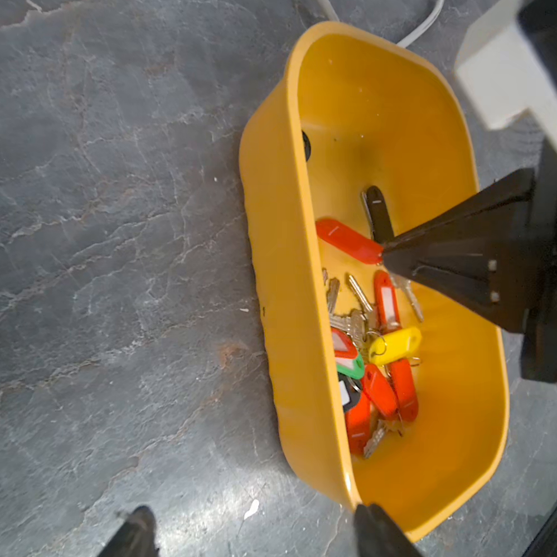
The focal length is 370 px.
Input: How far do the fingertips need to slide left or right to match up with the red-tagged key at x=402, y=378 (millimetres)? Tell me briefly.
Output: About 110 millimeters to the right, I think.
Input: Project the fingertip-to-red-tagged key at x=402, y=378 vector onto the approach axis: how long is it (millimetres)? Tell me briefly.
Output: Roughly 166 millimeters ahead of the tips.
